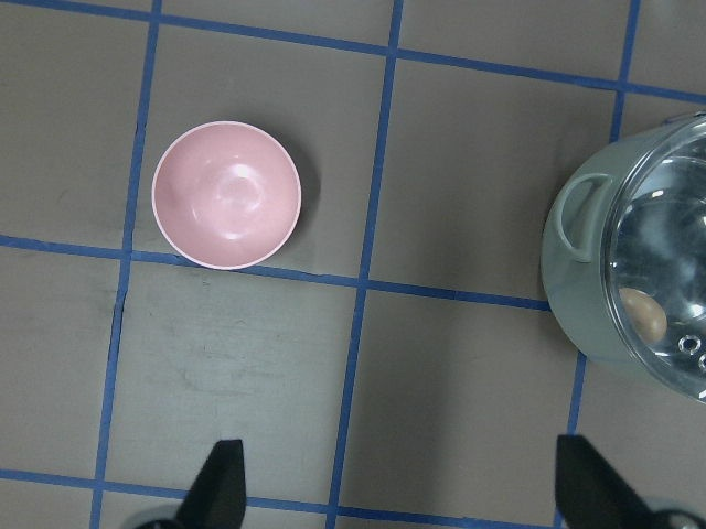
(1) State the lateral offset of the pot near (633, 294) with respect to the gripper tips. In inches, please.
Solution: Right by 10.2 in.
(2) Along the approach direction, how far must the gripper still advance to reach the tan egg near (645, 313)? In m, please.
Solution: Approximately 0.334 m.
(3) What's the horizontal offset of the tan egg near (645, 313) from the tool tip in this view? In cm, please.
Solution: Right by 27.0 cm.
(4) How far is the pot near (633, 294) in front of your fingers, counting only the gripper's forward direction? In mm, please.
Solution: Approximately 339 mm.
